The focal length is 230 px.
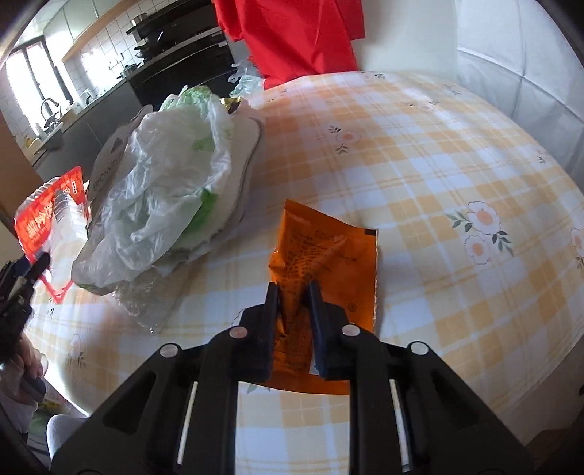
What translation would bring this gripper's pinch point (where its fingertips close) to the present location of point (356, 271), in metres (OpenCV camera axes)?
(0.039, -0.013, 0.006)

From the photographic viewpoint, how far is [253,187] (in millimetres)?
228

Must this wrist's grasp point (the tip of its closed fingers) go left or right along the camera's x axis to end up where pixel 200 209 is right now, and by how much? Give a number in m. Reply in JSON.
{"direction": "left", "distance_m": 0.057}

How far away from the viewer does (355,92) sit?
1.088 ft

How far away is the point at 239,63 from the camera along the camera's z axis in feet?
3.56

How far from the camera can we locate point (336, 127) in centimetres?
26.6

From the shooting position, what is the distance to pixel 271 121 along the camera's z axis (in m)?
0.32

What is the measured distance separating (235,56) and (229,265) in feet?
5.91

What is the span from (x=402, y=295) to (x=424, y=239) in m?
0.05

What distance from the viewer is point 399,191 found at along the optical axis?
18.3 cm

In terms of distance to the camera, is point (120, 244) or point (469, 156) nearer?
point (120, 244)

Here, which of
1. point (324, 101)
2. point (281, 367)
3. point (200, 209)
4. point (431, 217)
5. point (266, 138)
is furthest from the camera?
point (324, 101)

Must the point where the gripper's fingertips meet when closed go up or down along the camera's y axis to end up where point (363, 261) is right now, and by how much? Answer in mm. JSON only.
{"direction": "up", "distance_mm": 19}

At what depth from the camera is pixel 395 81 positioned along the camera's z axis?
347mm

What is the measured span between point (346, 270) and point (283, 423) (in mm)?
105

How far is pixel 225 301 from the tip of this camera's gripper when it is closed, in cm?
6.2

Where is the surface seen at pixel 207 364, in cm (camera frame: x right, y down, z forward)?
(-2.7, 4.1, 5.8)

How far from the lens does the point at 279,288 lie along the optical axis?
112 mm

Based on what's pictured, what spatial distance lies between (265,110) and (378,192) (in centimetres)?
27.0

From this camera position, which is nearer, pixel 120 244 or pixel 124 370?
pixel 120 244

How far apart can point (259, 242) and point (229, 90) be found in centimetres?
186.1

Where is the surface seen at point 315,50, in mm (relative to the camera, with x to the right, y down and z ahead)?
(48, -383, 353)

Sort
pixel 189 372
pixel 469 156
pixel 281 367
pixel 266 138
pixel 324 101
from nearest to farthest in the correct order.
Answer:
pixel 189 372
pixel 281 367
pixel 469 156
pixel 266 138
pixel 324 101

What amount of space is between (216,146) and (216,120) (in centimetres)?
2.1

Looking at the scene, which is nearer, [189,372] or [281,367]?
[189,372]

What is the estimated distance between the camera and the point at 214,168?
131 mm

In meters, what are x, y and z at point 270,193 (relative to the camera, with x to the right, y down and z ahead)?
(-0.021, -0.040, 0.217)
